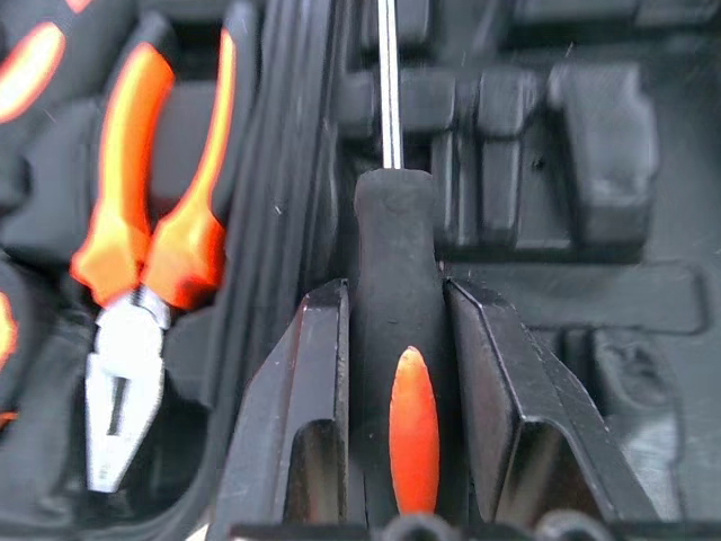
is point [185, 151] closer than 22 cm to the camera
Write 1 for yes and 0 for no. 1
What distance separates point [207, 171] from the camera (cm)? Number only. 12.8
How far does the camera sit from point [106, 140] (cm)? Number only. 13.4
